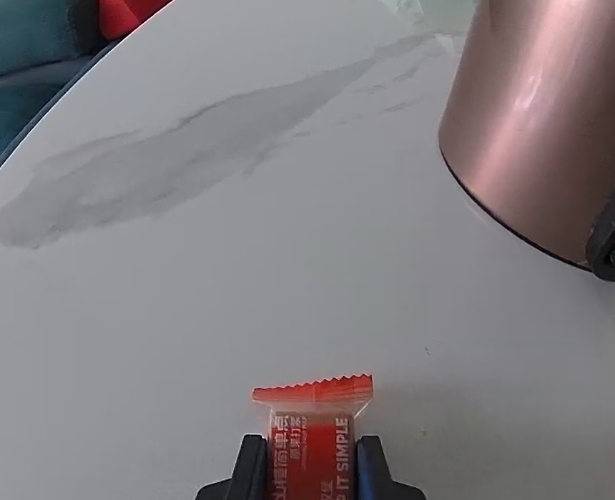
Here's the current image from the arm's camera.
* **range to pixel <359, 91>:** 0.259 meters.
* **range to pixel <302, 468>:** 0.101 meters.
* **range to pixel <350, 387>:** 0.119 meters.
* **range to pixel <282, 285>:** 0.160 meters.
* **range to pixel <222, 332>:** 0.146 meters.
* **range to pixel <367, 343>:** 0.145 meters.
